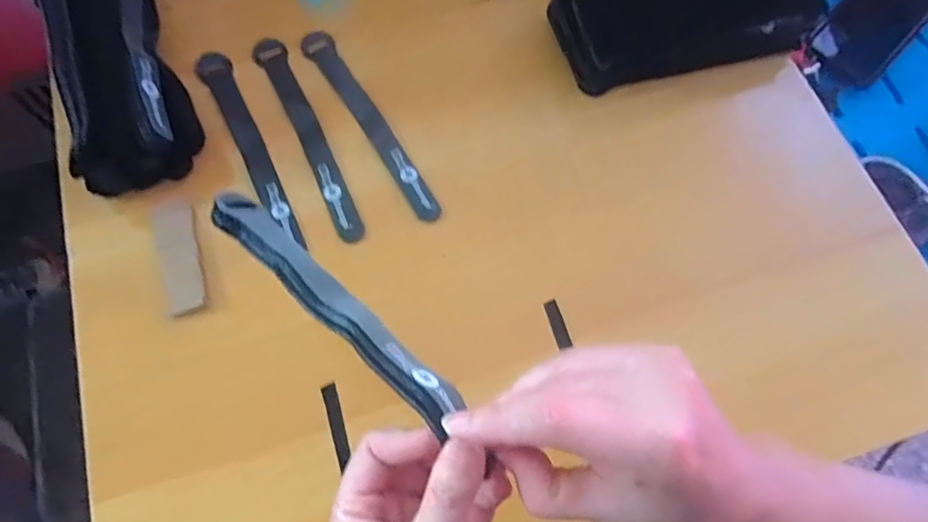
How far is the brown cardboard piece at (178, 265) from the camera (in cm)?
41.2
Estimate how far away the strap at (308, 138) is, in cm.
44.4
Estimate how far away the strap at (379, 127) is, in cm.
45.0
